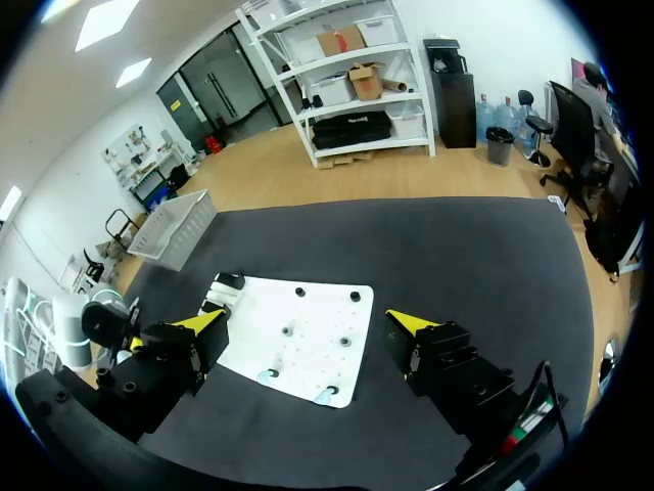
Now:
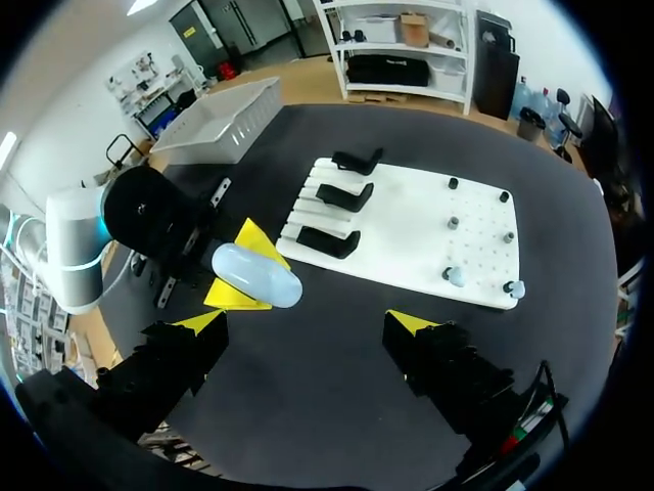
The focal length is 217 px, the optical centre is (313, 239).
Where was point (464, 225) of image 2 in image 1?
[300, 331]
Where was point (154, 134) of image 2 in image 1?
[149, 209]
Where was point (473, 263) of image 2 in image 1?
[301, 366]
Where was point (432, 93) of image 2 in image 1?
[395, 143]
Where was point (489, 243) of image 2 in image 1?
[324, 348]
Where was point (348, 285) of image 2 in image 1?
[218, 372]
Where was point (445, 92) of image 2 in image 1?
[407, 139]
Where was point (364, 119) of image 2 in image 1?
[260, 227]
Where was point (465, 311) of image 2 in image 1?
[291, 403]
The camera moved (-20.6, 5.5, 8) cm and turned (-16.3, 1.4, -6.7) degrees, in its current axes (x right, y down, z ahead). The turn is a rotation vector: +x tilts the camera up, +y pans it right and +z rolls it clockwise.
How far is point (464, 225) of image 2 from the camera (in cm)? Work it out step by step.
Same point in image 1: (300, 331)
Lens distortion: too large to triangulate
Estimated depth ≈ 20.5 cm
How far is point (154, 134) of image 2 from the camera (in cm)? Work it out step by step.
Same point in image 1: (149, 209)
Lens distortion: too large to triangulate
Estimated depth ≈ 255.8 cm
